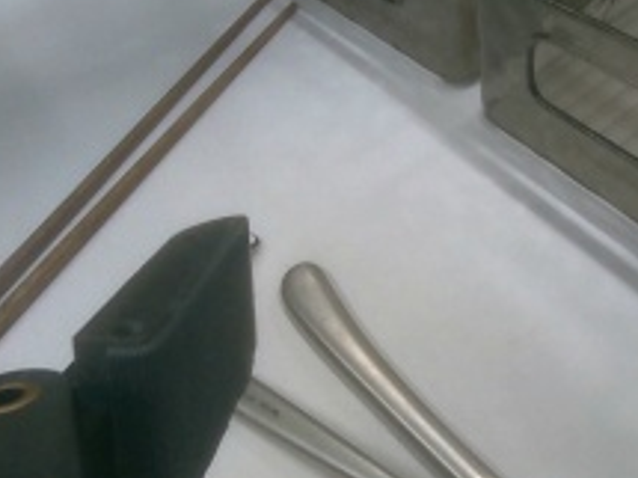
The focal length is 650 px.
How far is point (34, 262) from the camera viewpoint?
0.958ft

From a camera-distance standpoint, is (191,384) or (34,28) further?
(34,28)

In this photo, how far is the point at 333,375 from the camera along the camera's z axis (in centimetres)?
22.4

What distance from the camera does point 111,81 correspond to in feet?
1.16

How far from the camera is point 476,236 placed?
0.801 ft

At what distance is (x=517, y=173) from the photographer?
0.842 ft

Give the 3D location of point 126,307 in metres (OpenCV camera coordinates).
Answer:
(-0.021, 0.008, 0.076)

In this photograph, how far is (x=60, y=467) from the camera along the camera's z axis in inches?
2.33

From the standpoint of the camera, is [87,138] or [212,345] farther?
[87,138]

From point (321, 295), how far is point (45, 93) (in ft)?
0.70

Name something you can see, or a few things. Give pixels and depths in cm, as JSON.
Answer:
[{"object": "spoons", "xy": [396, 378], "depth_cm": 21.6}]

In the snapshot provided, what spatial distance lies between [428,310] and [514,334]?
0.104 ft

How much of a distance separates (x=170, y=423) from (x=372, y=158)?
0.22 metres

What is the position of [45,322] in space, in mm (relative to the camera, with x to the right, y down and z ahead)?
(-105, 32, 268)

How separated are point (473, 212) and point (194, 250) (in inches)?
7.09

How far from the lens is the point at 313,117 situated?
0.999 feet

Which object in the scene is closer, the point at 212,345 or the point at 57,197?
the point at 212,345

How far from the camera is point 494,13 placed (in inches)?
8.96
